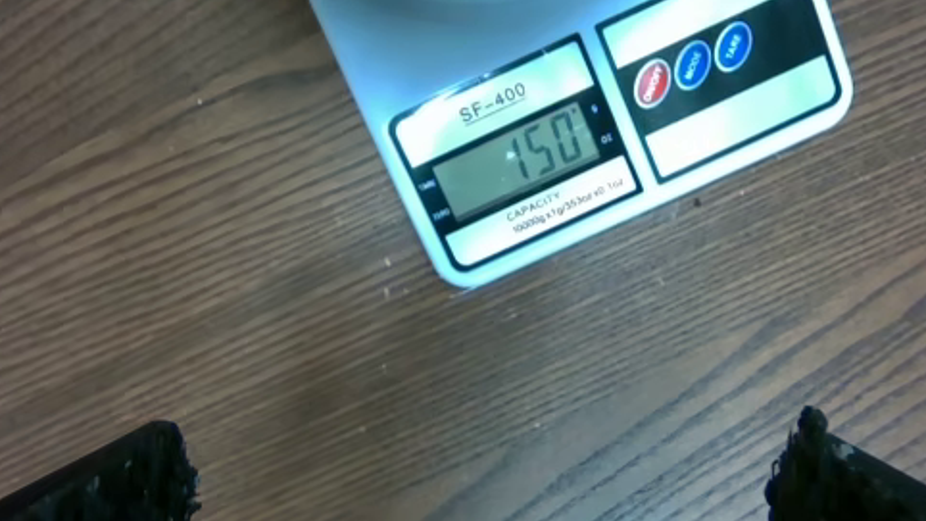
Input: From the wrist camera view, how far is the scale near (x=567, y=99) from the fingertips? Reply in plain English.
Output: Something like 13.6 cm.
Input: Is the target, the display near (x=546, y=147), left or right of where the fingers are? Reply in plain English.
Output: right
Input: Approach-axis distance from fingertips to the display near (x=546, y=147), please. Reply in plain English.
Output: Approximately 12.7 cm.
